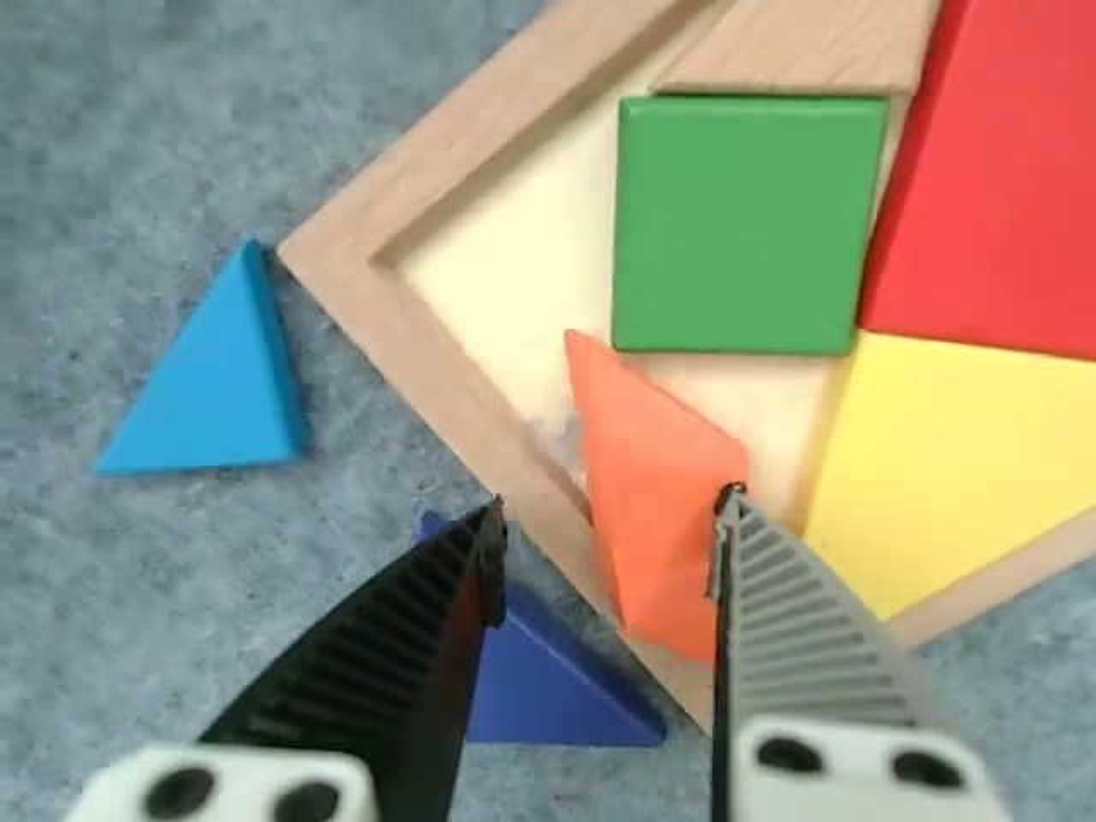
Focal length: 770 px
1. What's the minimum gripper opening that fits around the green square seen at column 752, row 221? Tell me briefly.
roughly 3.5 cm
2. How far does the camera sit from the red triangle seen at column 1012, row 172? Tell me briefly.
Around 10.4 cm.
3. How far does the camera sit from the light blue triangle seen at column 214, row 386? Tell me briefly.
Close to 11.9 cm.
